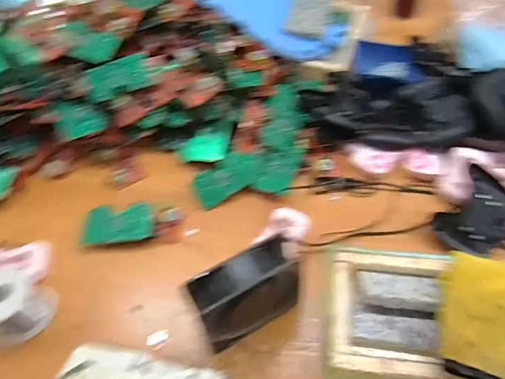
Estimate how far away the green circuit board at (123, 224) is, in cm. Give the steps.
Opposite edges: (82, 228), (155, 222)
Physical span ~ 10.0 cm
Span in pixels = sqrt((155 - 82)**2 + (228 - 222)**2) = 73 px
Focal length ~ 400 px
Depth = focal length * physical span / span in pixels = 400 * 10.0 / 73 = 54.8 cm
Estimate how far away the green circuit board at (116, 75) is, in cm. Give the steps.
Opposite edges: (89, 95), (157, 71)
Physical span ~ 11.1 cm
Span in pixels = sqrt((157 - 89)**2 + (95 - 71)**2) = 72 px
Depth = focal length * physical span / span in pixels = 400 * 11.1 / 72 = 61.7 cm
